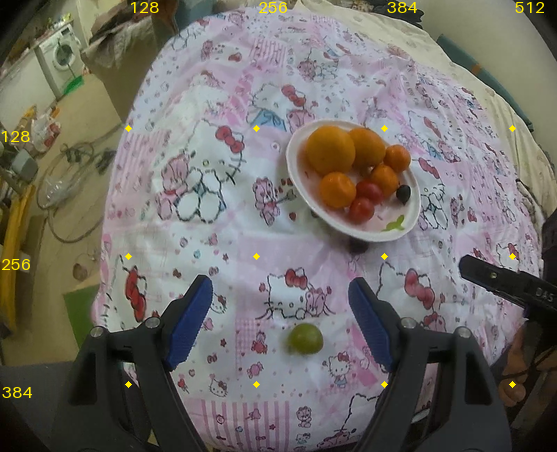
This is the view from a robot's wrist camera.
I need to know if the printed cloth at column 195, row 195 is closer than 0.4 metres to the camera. Yep.
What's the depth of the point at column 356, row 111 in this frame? 0.320 metres.
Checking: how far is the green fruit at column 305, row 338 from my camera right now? 0.166 metres.
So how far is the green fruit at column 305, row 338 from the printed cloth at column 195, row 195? 0.177 metres.
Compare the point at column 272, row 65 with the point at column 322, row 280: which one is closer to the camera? The point at column 322, row 280.
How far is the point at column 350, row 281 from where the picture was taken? 0.220 metres.
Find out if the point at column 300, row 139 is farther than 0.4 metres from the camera Nope.
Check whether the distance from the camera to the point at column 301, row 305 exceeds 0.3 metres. Nope.
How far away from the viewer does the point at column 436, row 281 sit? 0.220 metres.
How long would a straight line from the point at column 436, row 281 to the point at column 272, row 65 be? 0.480 metres.
